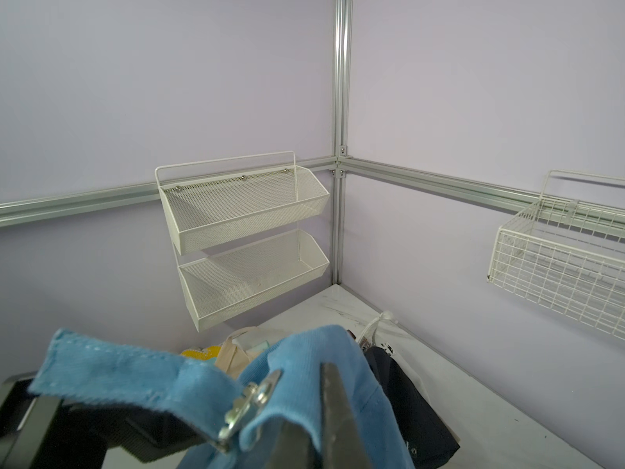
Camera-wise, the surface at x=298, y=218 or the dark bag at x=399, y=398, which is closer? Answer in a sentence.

Of the dark bag at x=399, y=398 and the surface at x=298, y=218, the one nearer the lens is the dark bag at x=399, y=398.

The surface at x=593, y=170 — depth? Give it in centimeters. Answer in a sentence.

Relative to the camera, the surface at x=593, y=170 sits at a depth of 36.6 centimeters.

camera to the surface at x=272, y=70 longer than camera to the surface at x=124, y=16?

Yes

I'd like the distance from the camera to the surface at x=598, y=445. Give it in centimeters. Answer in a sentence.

The picture puts the surface at x=598, y=445 at a depth of 45.3 centimeters.

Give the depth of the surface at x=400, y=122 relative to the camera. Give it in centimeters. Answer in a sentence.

From where the picture was taken, the surface at x=400, y=122 is about 59.8 centimeters away.

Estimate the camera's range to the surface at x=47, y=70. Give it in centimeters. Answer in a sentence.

In camera coordinates, the surface at x=47, y=70 has a depth of 39.4 centimeters.

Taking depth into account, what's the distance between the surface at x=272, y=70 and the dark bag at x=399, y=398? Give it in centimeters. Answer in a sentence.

The dark bag at x=399, y=398 lies at a distance from the surface at x=272, y=70 of about 67.0 centimeters.

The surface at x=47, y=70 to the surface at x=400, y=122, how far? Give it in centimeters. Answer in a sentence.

The straight-line distance between the surface at x=47, y=70 and the surface at x=400, y=122 is 63.7 centimeters.

